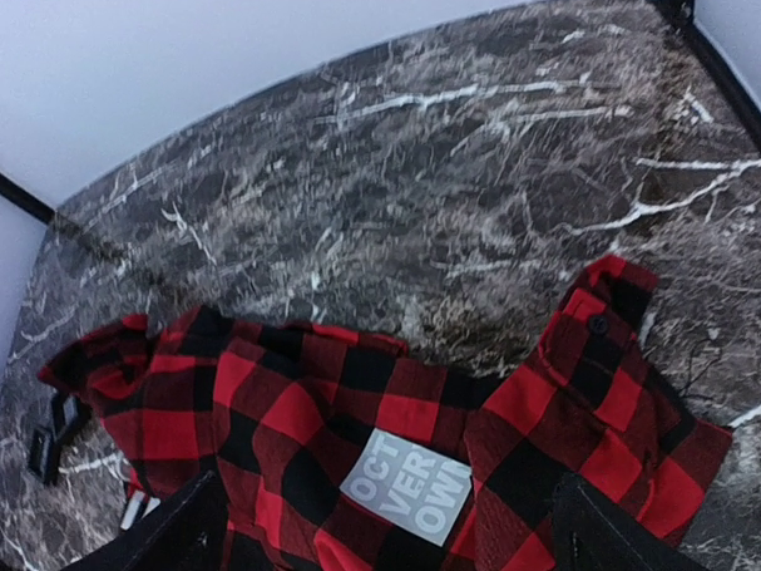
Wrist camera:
How far laterally do the gripper fingers have to travel to be aligned with the white tag @ <408, 483>? -> To line the gripper up with the white tag @ <408, 483>, it needs to move 0.010 m right.
What advance is still needed to bring the fingertips level with the white tag @ <408, 483>? -> For the fingertips to be even with the white tag @ <408, 483>, the arm must advance 0.101 m.
Is the small dark button @ <597, 325> at a distance of less than 0.1 m from the tips of the gripper fingers? (yes/no) -> No
Along the approach axis only, how far from the fingertips to the plaid garment @ <277, 408>? -> In the pointing direction, the distance still to close between the jaws and the plaid garment @ <277, 408> is 0.132 m.
Tell me whether the plaid garment @ <277, 408> is left or right of the end effector. -> Compared with the jaws, the plaid garment @ <277, 408> is off to the left.
